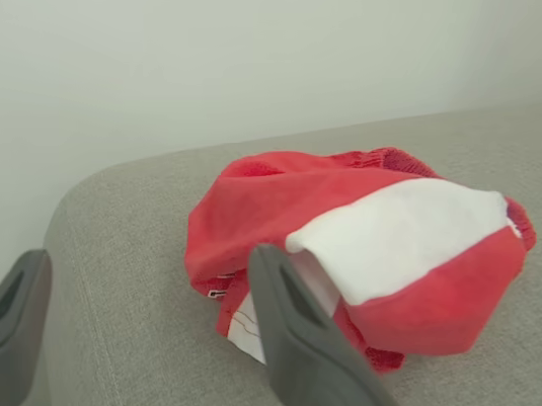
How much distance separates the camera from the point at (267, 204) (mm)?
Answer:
250 mm
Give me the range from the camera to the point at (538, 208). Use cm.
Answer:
43.0 cm
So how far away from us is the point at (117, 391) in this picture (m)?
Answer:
0.275 m
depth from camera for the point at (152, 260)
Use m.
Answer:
0.351 m
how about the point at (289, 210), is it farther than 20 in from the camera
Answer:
No
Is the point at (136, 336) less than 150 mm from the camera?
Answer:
No
